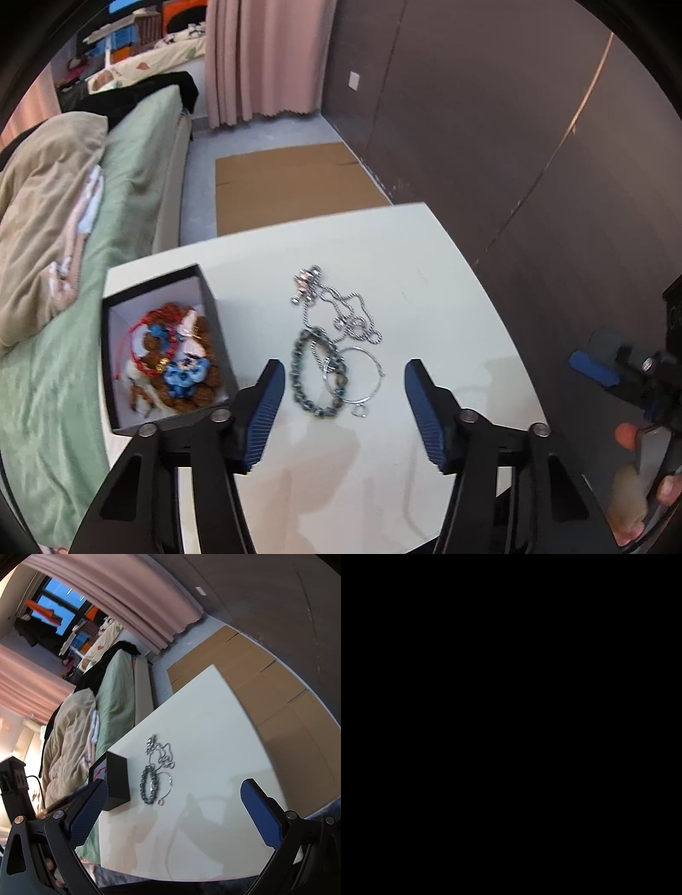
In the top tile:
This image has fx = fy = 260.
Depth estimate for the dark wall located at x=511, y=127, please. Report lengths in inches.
16.8 inches
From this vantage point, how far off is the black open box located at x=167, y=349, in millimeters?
185 millimeters
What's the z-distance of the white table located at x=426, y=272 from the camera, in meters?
0.288 meters
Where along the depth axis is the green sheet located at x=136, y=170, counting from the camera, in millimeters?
371 millimeters
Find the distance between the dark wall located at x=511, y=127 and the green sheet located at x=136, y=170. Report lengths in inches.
33.0 inches
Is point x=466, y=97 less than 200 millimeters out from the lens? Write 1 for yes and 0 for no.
0
